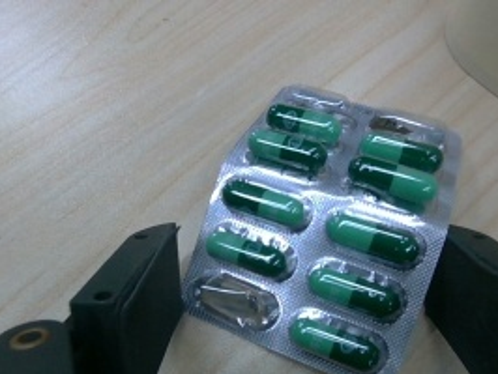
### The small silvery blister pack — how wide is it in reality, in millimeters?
56 millimeters

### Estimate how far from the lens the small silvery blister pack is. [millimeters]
98 millimeters

